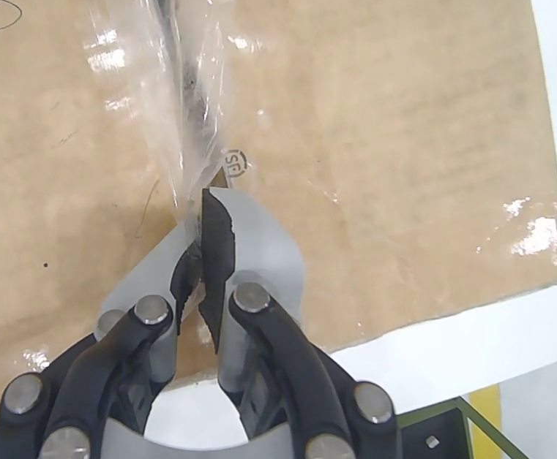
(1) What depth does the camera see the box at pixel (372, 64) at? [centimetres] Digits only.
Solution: 12.6
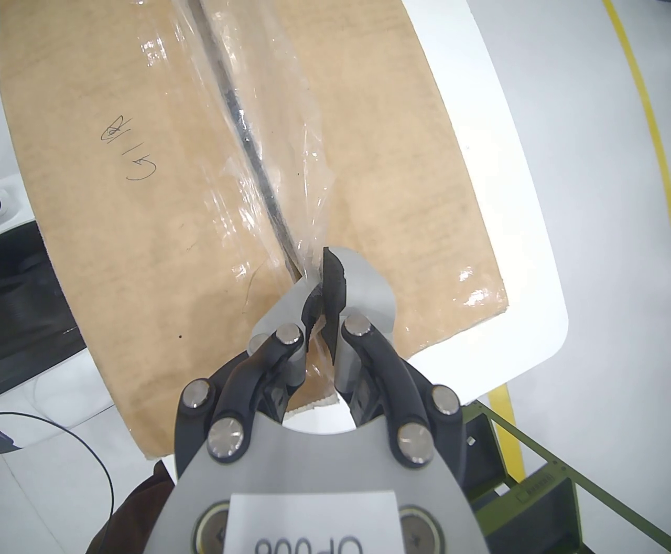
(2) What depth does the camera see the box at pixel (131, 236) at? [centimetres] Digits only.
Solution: 13.2
